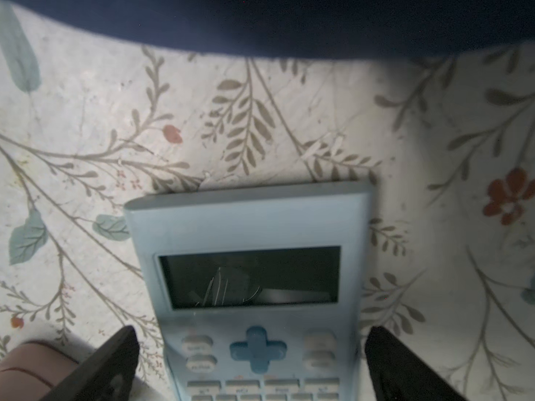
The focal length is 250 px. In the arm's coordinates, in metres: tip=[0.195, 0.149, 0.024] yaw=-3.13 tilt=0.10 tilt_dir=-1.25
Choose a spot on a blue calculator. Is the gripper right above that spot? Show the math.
Blue calculator: pixel (249, 220)
Spot straight below the gripper: (252, 338)
Offset right in the picture ≈ -0.001 m
Offset up in the picture ≈ 0.047 m
Picture right, in the arm's axes = (cos(yaw), sin(yaw)) = (cos(-3.13), sin(-3.13)) = (-1.000, -0.012)
Picture up, in the arm's axes = (-sin(yaw), cos(yaw)) = (0.012, -1.000)
Move = offset right × picture right + offset up × picture up = -0.001 × (-1.000, -0.012) + 0.047 × (0.012, -1.000) = (0.002, -0.047) m
Goal = tip + move = (0.195, 0.149) + (0.002, -0.047) = (0.197, 0.102) m
Distance to move = √(0.002² + (-0.047)²) = 0.047 m
Lined up (within 0.02 m)? 0.047 ≥ 0.02, so no
